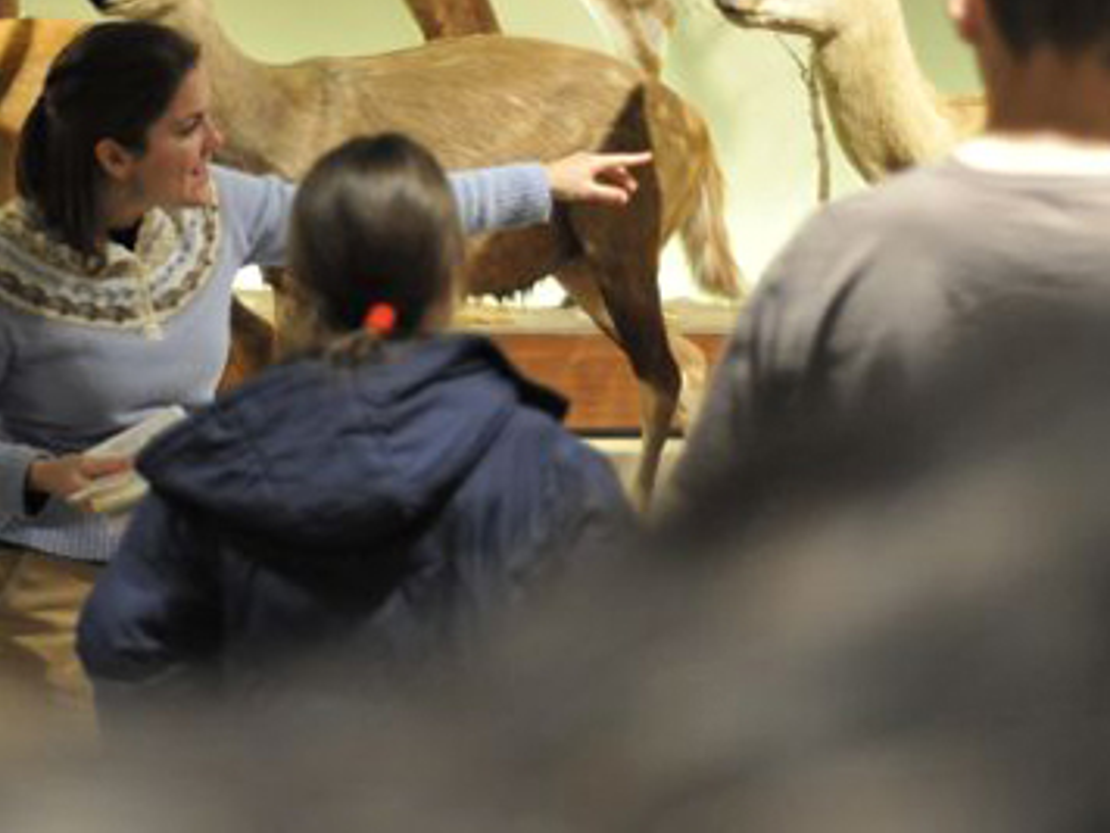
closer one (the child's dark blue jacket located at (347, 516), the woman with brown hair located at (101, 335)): the child's dark blue jacket
